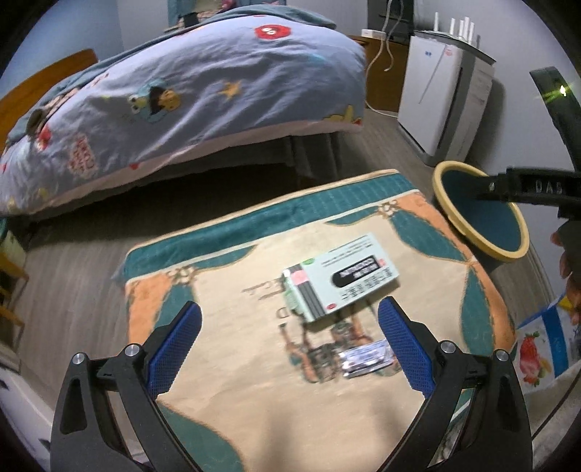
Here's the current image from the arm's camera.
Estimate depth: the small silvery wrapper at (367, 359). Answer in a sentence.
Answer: The small silvery wrapper at (367, 359) lies at roughly 0.203 m from the camera.
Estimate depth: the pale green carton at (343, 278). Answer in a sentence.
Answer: The pale green carton at (343, 278) lies at roughly 0.251 m from the camera.
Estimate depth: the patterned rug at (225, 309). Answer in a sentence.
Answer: The patterned rug at (225, 309) lies at roughly 0.251 m from the camera.
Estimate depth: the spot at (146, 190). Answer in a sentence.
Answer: The spot at (146, 190) lies at roughly 0.752 m from the camera.
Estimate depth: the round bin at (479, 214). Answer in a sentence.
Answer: The round bin at (479, 214) lies at roughly 0.417 m from the camera.
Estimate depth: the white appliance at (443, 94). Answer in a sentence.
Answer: The white appliance at (443, 94) lies at roughly 0.575 m from the camera.
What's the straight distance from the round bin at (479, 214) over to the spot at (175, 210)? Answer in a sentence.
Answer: The round bin at (479, 214) and the spot at (175, 210) are 0.905 m apart.
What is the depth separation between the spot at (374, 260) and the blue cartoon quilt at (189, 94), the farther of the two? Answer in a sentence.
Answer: Along the optical axis, the blue cartoon quilt at (189, 94) is offset behind the spot at (374, 260) by 0.118 m.
